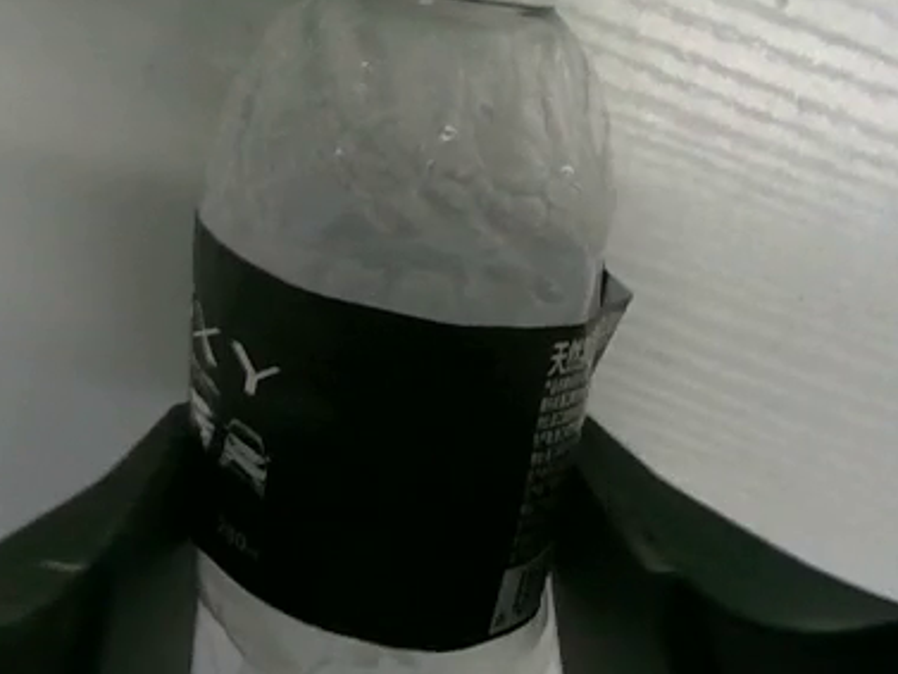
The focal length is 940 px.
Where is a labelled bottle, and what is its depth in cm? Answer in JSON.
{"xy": [403, 310], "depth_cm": 10.4}
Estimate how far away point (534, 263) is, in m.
0.107
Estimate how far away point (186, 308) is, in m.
0.170
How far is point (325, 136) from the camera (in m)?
0.107
